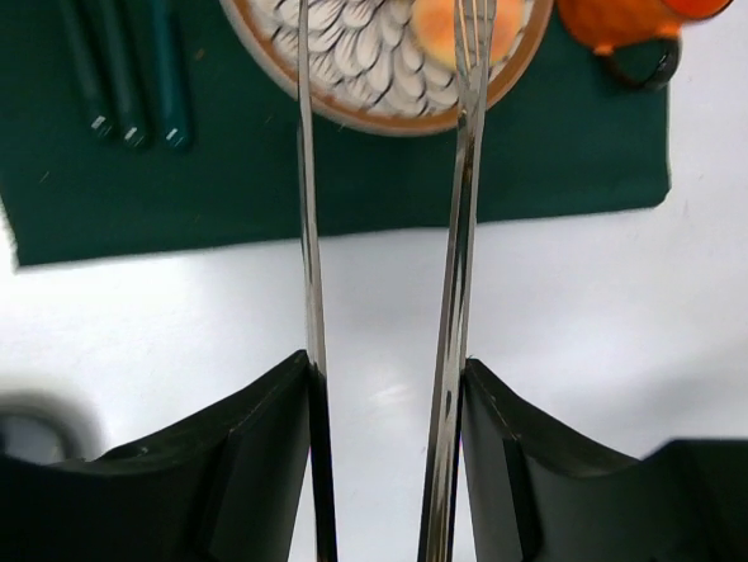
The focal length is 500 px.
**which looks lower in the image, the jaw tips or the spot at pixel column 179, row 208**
the jaw tips

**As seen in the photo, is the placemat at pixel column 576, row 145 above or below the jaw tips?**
above

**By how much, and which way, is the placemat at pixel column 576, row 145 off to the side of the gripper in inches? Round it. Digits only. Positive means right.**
5

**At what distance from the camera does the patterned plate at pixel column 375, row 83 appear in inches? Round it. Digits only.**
12

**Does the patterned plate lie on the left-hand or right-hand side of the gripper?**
left

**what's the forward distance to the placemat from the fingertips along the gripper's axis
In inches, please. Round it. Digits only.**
10

